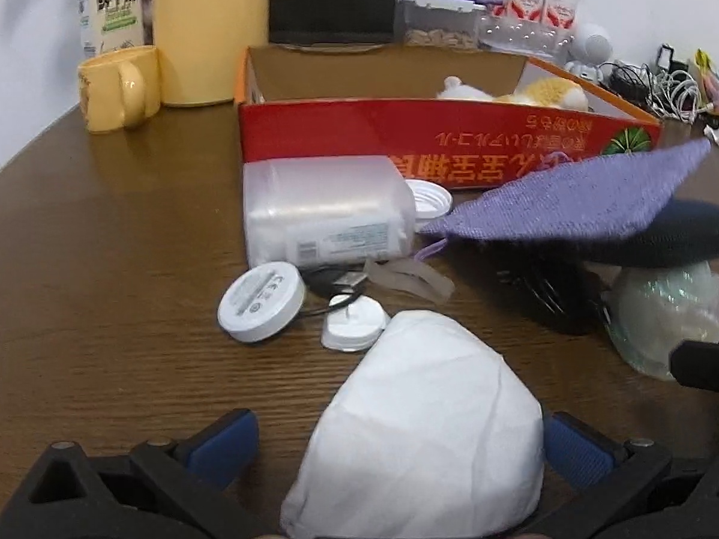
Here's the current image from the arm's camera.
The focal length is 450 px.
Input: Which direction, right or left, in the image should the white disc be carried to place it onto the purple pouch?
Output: Right
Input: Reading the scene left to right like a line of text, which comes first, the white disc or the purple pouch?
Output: The white disc
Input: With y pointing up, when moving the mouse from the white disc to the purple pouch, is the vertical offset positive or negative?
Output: Positive
